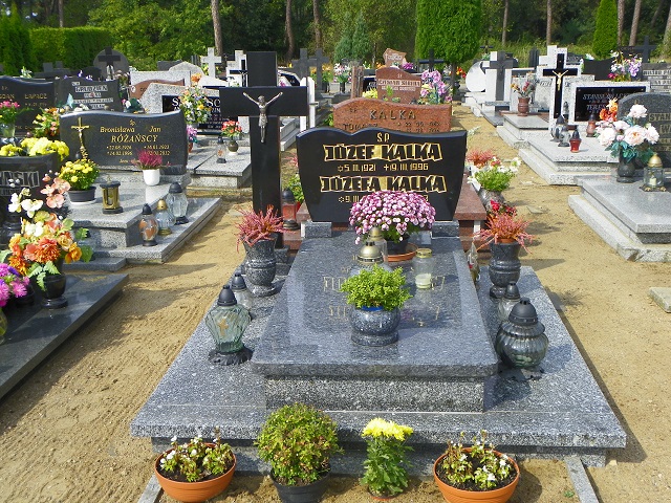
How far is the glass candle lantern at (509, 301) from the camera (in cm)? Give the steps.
Endpoints: (516, 285), (499, 318)
True size: about 18.6 cm
Size in pixels = sqrt((516 - 499)^2 + (318 - 285)^2) = 37 px
Focal length: about 770 px
Depth = focal length * true size / size in pixels = 770 * 18.6 / 37 = 387.1 cm
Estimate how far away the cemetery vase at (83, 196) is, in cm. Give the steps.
Endpoints: (68, 199), (95, 193)
True size: about 22.9 cm
Size in pixels = sqrt((95 - 68)^2 + (199 - 193)^2) = 28 px
Depth = focal length * true size / size in pixels = 770 * 22.9 / 28 = 629.8 cm
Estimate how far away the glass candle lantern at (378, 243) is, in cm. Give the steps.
Endpoints: (370, 230), (387, 261)
True size: about 19.4 cm
Size in pixels = sqrt((387 - 370)^2 + (261 - 230)^2) = 35 px
Depth = focal length * true size / size in pixels = 770 * 19.4 / 35 = 426.8 cm
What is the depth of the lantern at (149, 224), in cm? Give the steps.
Endpoints: (145, 203), (154, 245)
True size: about 32.1 cm
Size in pixels = sqrt((154 - 145)^2 + (245 - 203)^2) = 43 px
Depth = focal length * true size / size in pixels = 770 * 32.1 / 43 = 574.8 cm
